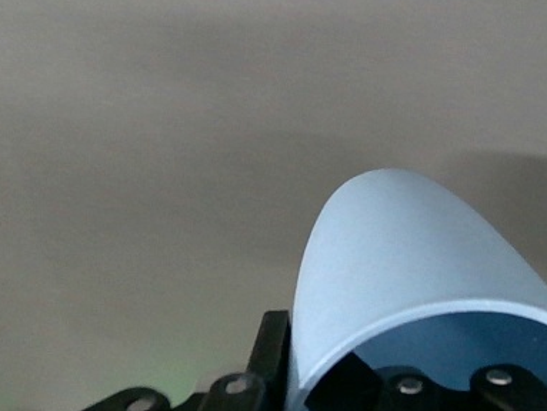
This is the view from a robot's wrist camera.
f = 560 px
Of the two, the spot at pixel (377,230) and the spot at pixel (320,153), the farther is the spot at pixel (320,153).
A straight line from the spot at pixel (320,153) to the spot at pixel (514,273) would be 7.2 inches long.
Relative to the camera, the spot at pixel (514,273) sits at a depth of 5.0 inches.
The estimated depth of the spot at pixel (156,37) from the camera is 12.4 inches.
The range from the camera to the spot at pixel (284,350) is 5.8 inches.
